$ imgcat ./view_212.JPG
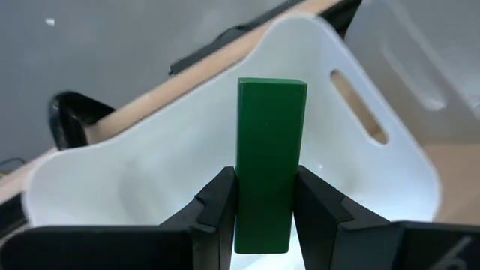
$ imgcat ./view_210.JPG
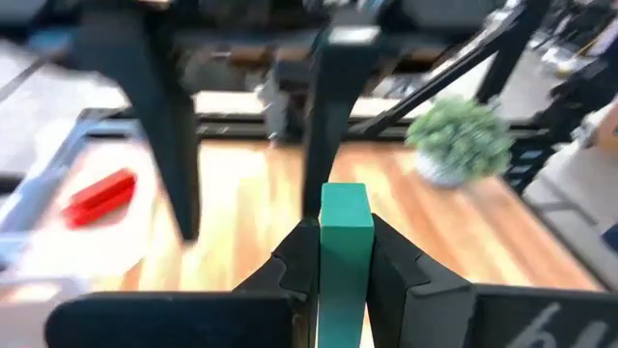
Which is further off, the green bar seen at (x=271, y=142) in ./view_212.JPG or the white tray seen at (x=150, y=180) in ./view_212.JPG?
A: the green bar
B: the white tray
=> B
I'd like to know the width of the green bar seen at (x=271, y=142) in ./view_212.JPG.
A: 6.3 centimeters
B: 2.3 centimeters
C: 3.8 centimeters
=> B
